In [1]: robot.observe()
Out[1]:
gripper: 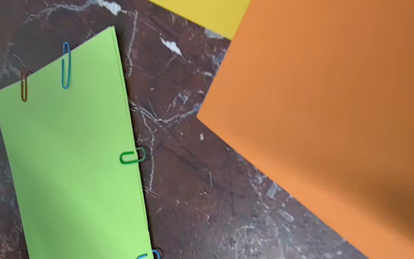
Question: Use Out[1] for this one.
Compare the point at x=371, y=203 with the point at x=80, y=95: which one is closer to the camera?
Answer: the point at x=371, y=203

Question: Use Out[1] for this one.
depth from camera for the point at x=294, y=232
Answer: about 6.0 in

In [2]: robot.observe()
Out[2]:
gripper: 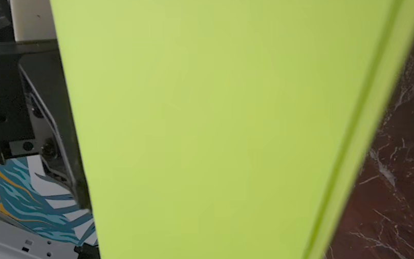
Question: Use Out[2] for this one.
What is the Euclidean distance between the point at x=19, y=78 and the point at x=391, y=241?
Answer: about 13.4 in

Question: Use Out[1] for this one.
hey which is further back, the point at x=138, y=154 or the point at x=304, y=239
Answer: the point at x=138, y=154

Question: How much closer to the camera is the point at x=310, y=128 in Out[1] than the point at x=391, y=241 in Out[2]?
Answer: 7.3 in

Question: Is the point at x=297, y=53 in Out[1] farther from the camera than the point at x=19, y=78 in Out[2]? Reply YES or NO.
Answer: NO

